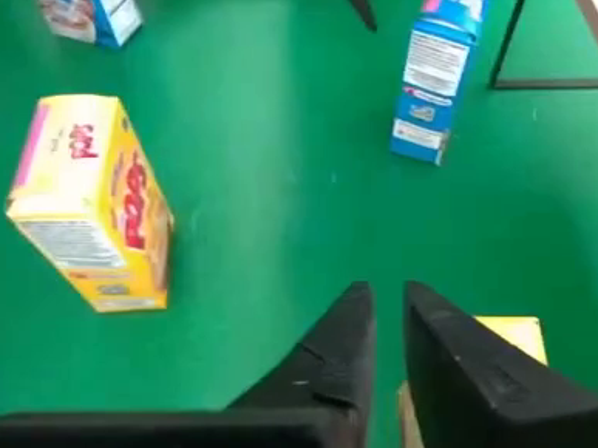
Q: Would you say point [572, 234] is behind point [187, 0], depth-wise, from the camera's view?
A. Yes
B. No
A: B.
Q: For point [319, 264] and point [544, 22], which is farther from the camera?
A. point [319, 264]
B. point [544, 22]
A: B.
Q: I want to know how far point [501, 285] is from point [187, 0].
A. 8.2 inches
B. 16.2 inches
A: B.
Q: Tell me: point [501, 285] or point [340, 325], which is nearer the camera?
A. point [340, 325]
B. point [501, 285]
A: A.
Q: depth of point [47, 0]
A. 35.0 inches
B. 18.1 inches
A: B.
